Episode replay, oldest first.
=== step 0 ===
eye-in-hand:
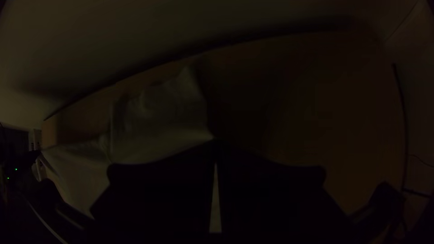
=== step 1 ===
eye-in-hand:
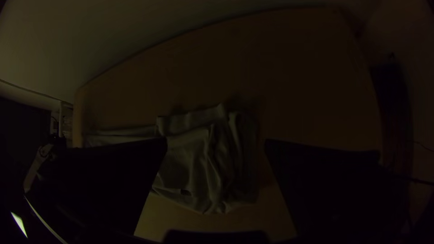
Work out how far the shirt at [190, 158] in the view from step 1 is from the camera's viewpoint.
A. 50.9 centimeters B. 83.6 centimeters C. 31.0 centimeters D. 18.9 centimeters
C
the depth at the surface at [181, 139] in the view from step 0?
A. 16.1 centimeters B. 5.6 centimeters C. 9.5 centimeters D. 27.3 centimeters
A
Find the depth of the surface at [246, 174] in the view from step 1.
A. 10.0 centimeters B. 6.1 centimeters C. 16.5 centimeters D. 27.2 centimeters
D
